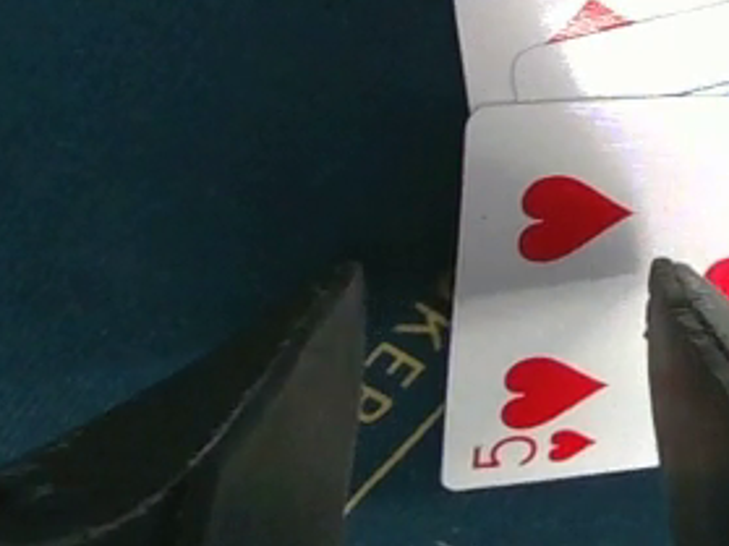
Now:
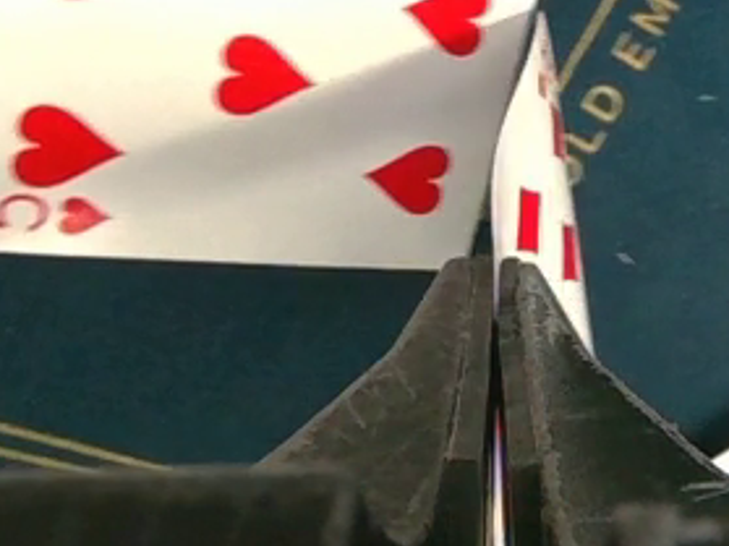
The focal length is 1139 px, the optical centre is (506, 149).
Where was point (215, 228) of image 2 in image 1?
hidden
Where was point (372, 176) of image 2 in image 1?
out of view
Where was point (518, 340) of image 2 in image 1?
on the gripper
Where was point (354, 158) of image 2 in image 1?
out of view
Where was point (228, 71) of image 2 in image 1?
out of view
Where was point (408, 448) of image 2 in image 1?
on the gripper
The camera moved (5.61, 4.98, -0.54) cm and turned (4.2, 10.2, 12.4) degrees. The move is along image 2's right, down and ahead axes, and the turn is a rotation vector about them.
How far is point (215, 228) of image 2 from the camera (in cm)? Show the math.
Match in image 1: hidden, so can't triangulate
Depth by eye ≈ 18.5 cm
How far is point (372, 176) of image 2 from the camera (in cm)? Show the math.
Match in image 1: out of view, so can't triangulate
Depth by eye ≈ 19.5 cm
